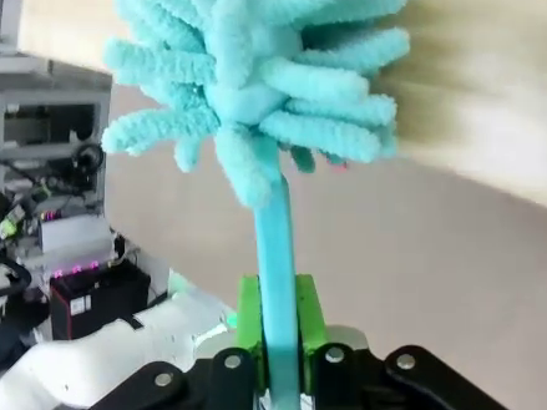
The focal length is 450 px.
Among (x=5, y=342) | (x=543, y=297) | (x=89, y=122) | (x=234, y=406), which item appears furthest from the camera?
(x=5, y=342)

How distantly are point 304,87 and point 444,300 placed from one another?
0.44m

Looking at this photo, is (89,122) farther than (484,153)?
Yes

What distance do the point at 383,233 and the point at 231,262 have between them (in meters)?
0.26

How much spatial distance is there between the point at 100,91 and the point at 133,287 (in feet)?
3.29

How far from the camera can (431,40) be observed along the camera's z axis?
0.390 feet

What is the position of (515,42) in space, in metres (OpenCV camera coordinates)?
(0.066, -0.043, 0.104)

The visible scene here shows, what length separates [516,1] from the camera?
0.330ft

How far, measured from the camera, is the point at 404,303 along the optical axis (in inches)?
20.02

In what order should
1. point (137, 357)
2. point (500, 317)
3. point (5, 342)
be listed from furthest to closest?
point (5, 342), point (137, 357), point (500, 317)

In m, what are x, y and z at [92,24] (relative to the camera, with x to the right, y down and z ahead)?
(-0.101, -0.100, 0.221)

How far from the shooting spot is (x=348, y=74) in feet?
0.34

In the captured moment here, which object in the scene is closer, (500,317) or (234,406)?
(234,406)

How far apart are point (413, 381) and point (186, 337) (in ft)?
2.59

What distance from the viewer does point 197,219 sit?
708 mm

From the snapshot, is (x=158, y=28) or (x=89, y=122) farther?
(x=89, y=122)

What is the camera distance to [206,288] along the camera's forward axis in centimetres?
72.4

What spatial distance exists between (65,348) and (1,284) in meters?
0.25

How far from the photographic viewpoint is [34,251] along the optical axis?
2121 millimetres

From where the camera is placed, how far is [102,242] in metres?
2.31

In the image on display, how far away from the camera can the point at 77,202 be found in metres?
2.19

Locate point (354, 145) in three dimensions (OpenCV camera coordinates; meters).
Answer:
(0.020, -0.015, 0.110)

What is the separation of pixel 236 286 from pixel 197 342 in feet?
0.77
